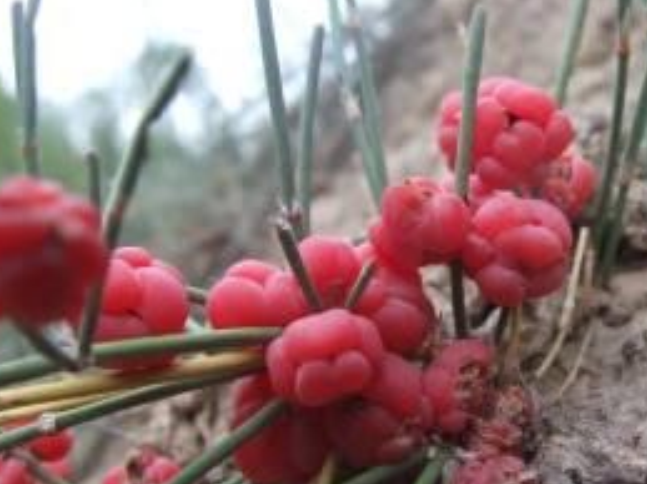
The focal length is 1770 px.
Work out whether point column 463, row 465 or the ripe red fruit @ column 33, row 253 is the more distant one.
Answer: point column 463, row 465
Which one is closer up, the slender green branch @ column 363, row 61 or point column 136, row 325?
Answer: point column 136, row 325
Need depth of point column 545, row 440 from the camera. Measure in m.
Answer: approx. 0.12 metres
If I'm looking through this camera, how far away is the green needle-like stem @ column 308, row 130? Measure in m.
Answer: approx. 0.12 metres
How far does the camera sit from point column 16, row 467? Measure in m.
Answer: approx. 0.12 metres
